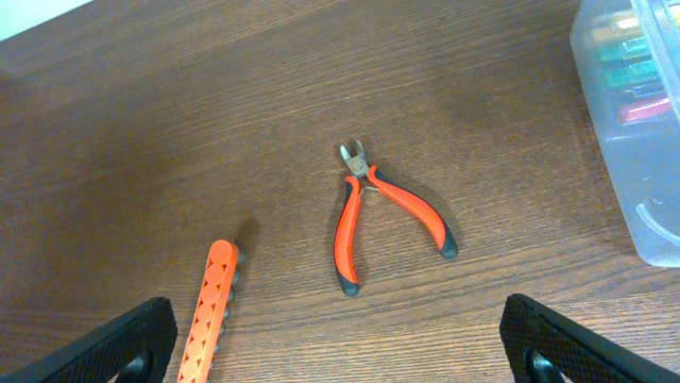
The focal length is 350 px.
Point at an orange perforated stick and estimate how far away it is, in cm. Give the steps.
Pixel: (223, 255)
Endpoints: (195, 310), (224, 317)
Apparent span = √((224 - 195)² + (317 - 310)²) = 30 px
Real span ≈ 2.1 cm
Distance = focal length · real span / apparent span = 350 · 2.1 / 30 = 24.5 cm
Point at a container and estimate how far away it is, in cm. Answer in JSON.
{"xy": [641, 171], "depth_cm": 19.7}
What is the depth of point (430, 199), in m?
0.24
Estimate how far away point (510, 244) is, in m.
0.22
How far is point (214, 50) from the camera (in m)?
0.34
